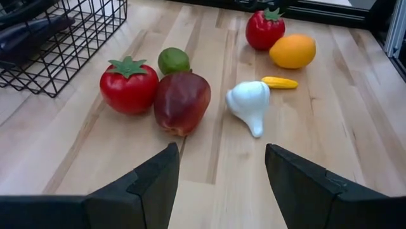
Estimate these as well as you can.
Before grasping the red tomato near [129, 85], what lateral and vertical alignment move is needed?
1) left: 97 millimeters, up: 9 millimeters
2) right: 97 millimeters, up: 9 millimeters
=> 1
In the direction the fingers point, how far is the red tomato near [129, 85] ahead of the jaws?
1) 456 millimeters
2) 837 millimeters
3) 135 millimeters
4) 248 millimeters
=> 3
